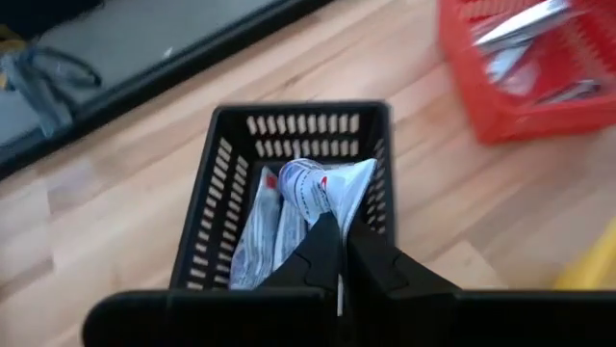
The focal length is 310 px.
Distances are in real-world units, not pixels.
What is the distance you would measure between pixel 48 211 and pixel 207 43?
0.19m

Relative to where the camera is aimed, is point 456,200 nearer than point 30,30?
Yes

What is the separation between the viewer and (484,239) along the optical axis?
19.6 centimetres

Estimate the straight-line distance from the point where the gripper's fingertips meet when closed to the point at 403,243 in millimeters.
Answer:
108

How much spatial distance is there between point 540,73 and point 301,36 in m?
0.20

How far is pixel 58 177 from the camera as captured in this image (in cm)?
25.6

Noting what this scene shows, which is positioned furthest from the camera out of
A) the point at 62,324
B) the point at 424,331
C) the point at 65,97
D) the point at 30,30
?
the point at 30,30

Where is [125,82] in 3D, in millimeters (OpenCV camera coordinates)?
(-165, -84, 276)

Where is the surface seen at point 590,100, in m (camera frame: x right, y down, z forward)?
(0.163, -0.044, 0.180)

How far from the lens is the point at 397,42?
27.8cm

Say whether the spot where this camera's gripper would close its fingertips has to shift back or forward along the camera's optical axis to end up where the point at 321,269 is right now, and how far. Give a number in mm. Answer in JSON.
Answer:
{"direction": "back", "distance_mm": 42}

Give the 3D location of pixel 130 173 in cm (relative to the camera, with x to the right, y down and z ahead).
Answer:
(-14.6, -0.2, 25.1)

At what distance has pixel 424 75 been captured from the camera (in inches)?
10.18

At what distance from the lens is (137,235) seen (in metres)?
0.23

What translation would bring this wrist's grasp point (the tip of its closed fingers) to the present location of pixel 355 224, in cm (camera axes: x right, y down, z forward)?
(0.4, -0.4, -1.3)

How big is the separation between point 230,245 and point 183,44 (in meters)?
0.20

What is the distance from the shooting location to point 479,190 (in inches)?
8.28

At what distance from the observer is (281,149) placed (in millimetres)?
226

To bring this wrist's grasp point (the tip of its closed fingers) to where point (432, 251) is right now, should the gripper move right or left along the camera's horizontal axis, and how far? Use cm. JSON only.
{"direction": "right", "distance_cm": 6.7}

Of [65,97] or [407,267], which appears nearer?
[407,267]

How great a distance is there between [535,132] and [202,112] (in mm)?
255

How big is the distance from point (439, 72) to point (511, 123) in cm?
8.6

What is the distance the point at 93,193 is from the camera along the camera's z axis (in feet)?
0.81

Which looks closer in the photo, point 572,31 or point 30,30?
point 572,31

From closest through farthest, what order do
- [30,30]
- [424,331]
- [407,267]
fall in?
[424,331]
[407,267]
[30,30]

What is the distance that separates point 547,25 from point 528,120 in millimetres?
103

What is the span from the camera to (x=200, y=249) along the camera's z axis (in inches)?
6.81
